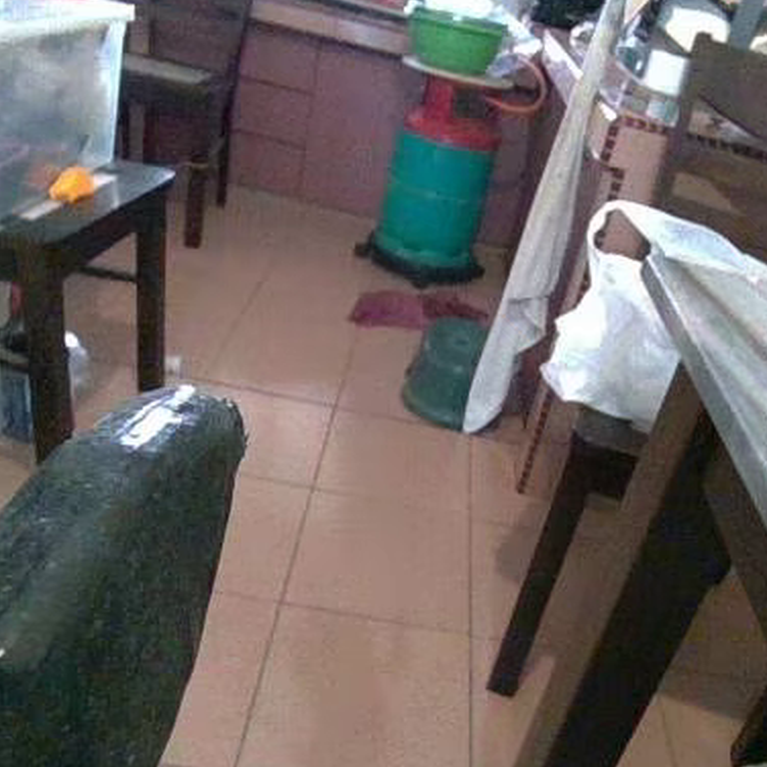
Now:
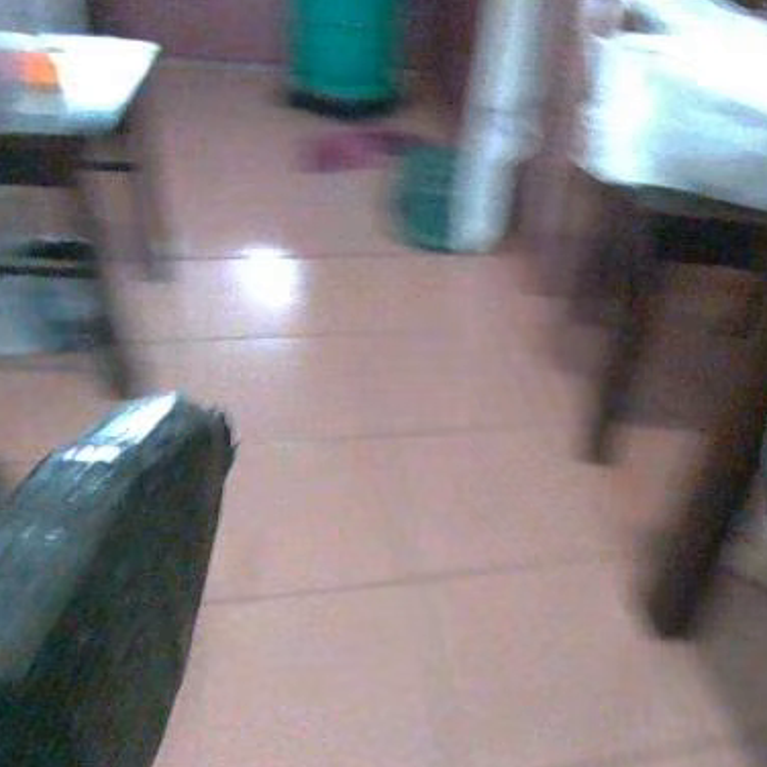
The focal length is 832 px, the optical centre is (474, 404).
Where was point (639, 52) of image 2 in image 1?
[618, 271]
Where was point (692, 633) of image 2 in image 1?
out of view
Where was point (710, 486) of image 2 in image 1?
out of view
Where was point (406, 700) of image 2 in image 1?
out of view
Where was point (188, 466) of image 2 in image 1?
on the gripper
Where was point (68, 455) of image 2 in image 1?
on the gripper
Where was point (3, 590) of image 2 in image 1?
on the gripper
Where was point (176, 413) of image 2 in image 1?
on the gripper
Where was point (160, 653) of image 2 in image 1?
on the gripper
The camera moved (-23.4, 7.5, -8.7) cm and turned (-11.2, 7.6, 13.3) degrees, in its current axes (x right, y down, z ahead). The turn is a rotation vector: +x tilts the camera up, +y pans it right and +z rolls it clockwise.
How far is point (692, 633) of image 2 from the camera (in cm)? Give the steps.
Match in image 1: out of view, so can't triangulate
Estimated depth ≈ 100.5 cm
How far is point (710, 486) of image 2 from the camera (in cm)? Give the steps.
Match in image 1: out of view, so can't triangulate
Estimated depth ≈ 85.5 cm
